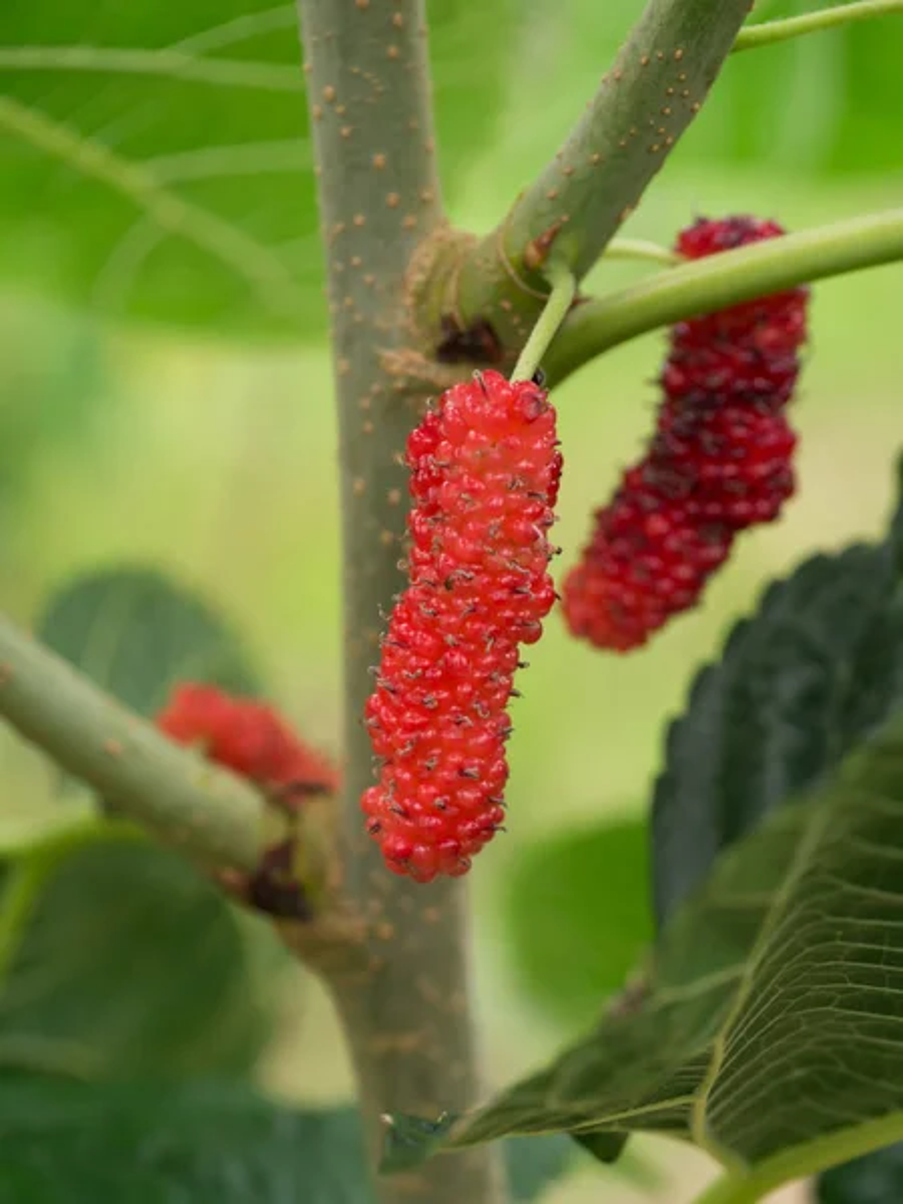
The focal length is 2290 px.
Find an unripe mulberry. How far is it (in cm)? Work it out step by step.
Location: (462, 621)
Edges: (422, 881), (502, 380)
Span in pixels = sqrt((502 - 422)^2 + (881 - 380)^2) = 507 px
Physical span ≈ 3.3 cm
Depth = focal length * physical span / span in pixels = 2290 * 3.3 / 507 = 14.9 cm
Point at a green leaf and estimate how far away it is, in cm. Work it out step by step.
Location: (143, 637)
Edges: (47, 607), (253, 673)
Span in pixels = sqrt((253 - 47)^2 + (673 - 607)^2) = 216 px
Physical span ≈ 3.0 cm
Depth = focal length * physical span / span in pixels = 2290 * 3.0 / 216 = 31.8 cm
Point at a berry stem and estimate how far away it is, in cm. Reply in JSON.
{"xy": [546, 320], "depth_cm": 15.0}
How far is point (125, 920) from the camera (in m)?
0.303
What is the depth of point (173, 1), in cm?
21.9
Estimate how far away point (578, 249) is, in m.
0.160
